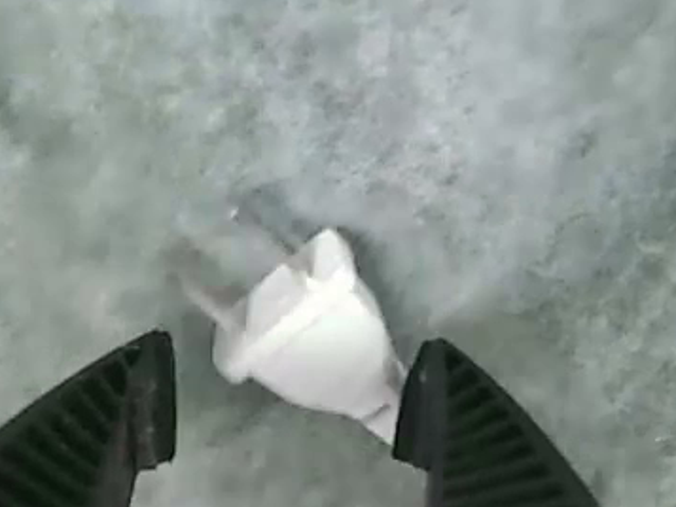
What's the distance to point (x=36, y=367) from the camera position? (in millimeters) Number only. 129
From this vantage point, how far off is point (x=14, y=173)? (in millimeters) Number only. 115
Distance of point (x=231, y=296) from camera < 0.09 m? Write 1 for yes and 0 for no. 0
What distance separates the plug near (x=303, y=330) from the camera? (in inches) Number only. 4.6
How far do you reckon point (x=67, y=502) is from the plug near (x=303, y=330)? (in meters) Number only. 0.039
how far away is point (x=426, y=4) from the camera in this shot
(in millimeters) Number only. 116
